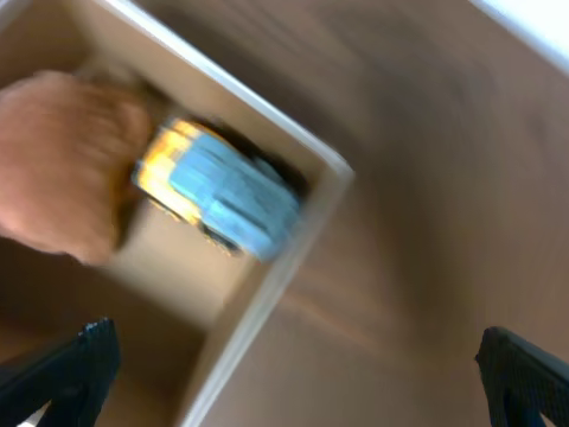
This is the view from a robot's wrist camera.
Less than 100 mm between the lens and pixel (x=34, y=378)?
Yes
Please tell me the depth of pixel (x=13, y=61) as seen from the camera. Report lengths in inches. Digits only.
8.6
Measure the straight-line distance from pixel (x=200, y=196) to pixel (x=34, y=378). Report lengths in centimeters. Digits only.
16.3
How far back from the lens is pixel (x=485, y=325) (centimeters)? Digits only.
33.6
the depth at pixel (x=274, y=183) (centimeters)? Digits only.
23.6
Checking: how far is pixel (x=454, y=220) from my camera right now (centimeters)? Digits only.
33.8
